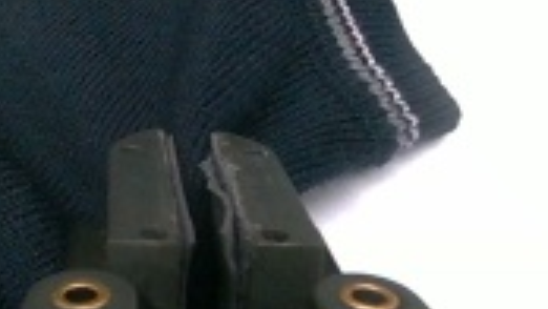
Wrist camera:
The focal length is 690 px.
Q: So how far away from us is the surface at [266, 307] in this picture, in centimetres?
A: About 8.1 cm
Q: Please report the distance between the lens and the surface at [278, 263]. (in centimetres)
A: About 8.0 cm
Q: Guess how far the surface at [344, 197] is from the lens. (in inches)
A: About 6.2 in
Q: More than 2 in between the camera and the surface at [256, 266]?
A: Yes
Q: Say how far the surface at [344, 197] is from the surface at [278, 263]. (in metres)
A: About 0.079 m
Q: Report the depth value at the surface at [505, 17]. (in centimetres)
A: About 19.8 cm
